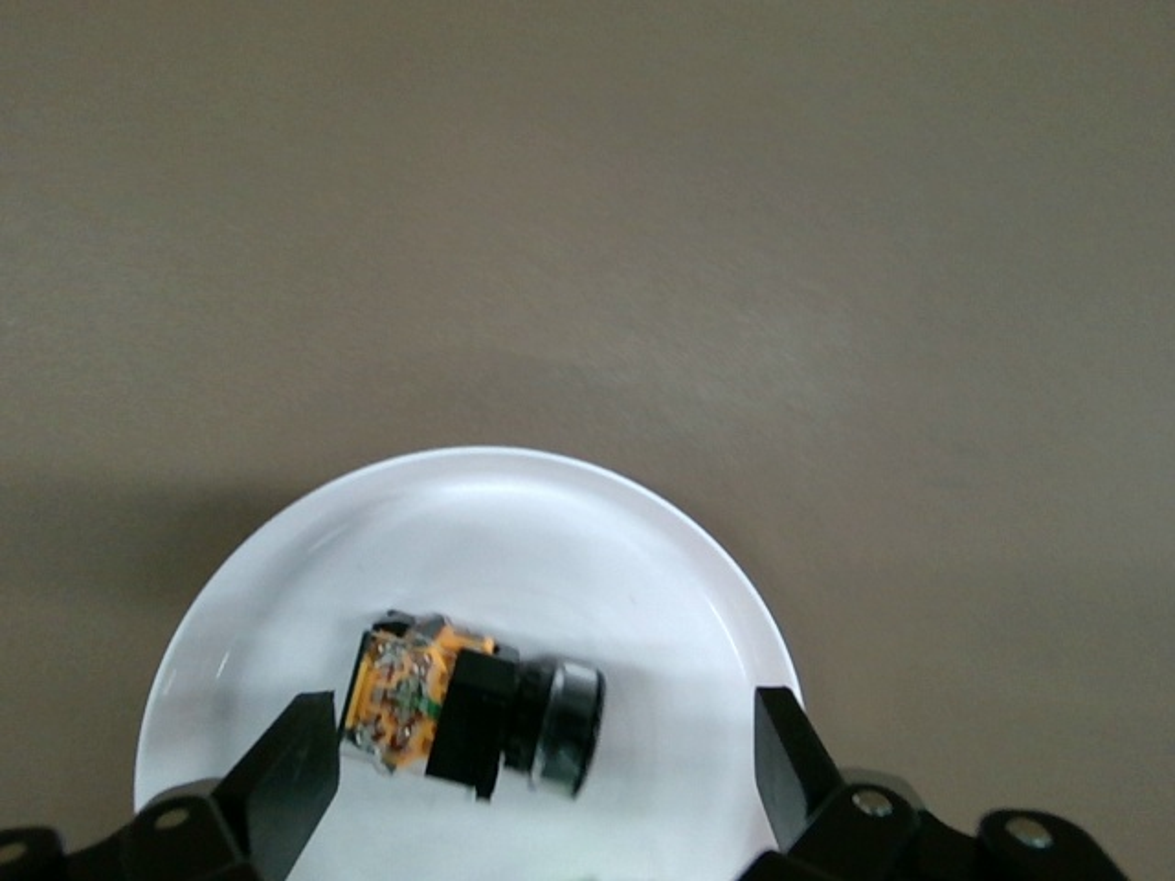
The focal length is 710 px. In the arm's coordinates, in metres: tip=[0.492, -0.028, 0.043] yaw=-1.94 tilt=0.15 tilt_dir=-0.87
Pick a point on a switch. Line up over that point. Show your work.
Switch: at (467, 702)
Spot straight below the gripper: (542, 660)
Offset right in the picture ≈ -0.020 m
Offset up in the picture ≈ -0.007 m
Picture right, in the arm's axes = (cos(yaw), sin(yaw)) = (cos(-1.94), sin(-1.94)) = (-0.361, -0.933)
Picture up, in the arm's axes = (-sin(yaw), cos(yaw)) = (0.933, -0.361)
Move = offset right × picture right + offset up × picture up = -0.020 × (-0.361, -0.933) + (-0.007) × (0.933, -0.361) = (0.001, 0.021) m
New position = tip + move = (0.492, -0.028) + (0.001, 0.021) = (0.493, -0.007) m
Distance to move = √(0.001² + 0.021²) = 0.021 m
Lined up already (within 0.02 m)? 0.021 ≥ 0.02, so no
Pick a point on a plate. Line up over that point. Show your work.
Plate: at (549, 535)
Spot straight below the gripper: (542, 660)
Offset right in the picture ≈ 0.003 m
Offset up in the picture ≈ 0.034 m
Picture right, in the arm's axes = (cos(yaw), sin(yaw)) = (cos(-1.94), sin(-1.94)) = (-0.361, -0.933)
Picture up, in the arm's axes = (-sin(yaw), cos(yaw)) = (0.933, -0.361)
Move = offset right × picture right + offset up × picture up = 0.003 × (-0.361, -0.933) + 0.034 × (0.933, -0.361) = (0.031, -0.015) m
New position = tip + move = (0.492, -0.028) + (0.031, -0.015) = (0.523, -0.043) m
Distance to move = √(0.031² + (-0.015)²) = 0.034 m
Lined up already (within 0.02 m)? 0.034 ≥ 0.02, so no
